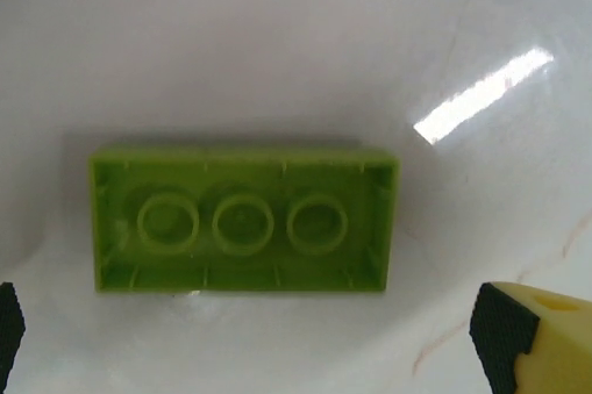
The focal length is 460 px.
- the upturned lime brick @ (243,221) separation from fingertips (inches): 0.7
